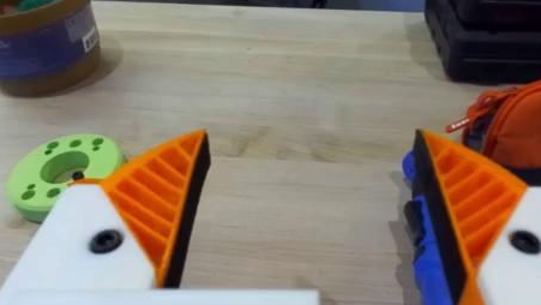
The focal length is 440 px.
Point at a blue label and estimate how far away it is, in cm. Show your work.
Location: (32, 53)
Opposite edges: (29, 31), (40, 74)
Size in the image = sqrt((40 - 29)^2 + (74 - 31)^2) = 44 px
Real size: about 4.6 cm
Distance from the camera = focal length * real size / size in the image = 440 * 4.6 / 44 = 46.0 cm
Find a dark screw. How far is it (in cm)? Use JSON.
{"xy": [523, 235], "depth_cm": 12.5}
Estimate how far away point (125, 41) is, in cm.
56.4
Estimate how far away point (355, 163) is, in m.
0.400
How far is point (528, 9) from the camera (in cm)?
44.7
